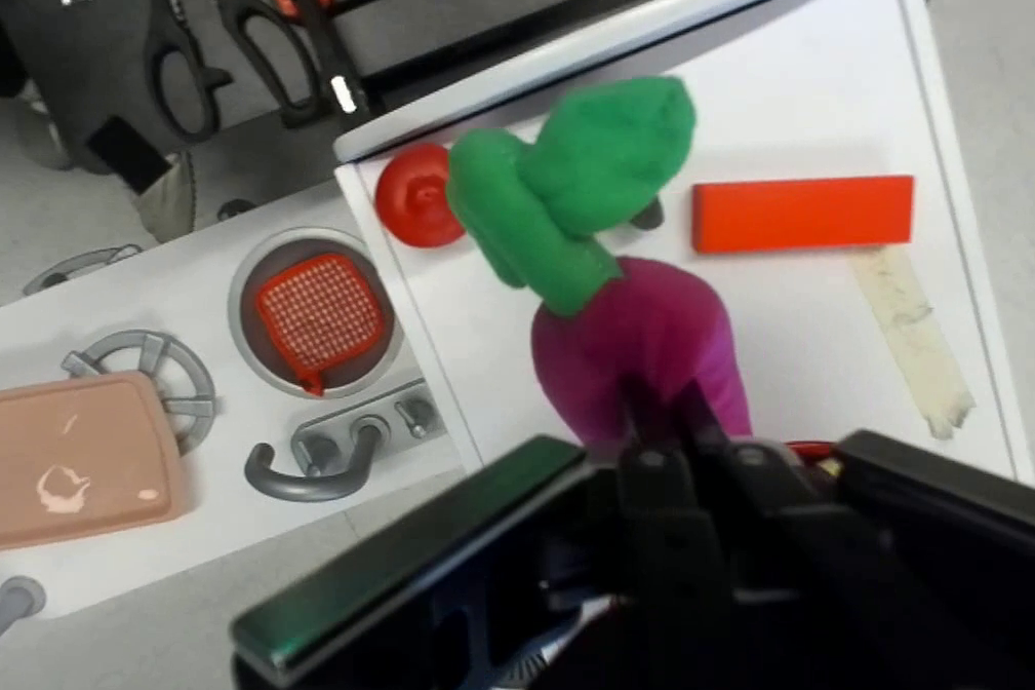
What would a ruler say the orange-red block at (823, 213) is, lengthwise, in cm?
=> 9.6 cm
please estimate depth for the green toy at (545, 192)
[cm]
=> 15.8 cm
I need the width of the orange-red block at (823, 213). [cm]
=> 2.9 cm
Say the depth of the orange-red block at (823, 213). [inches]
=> 12.8 in
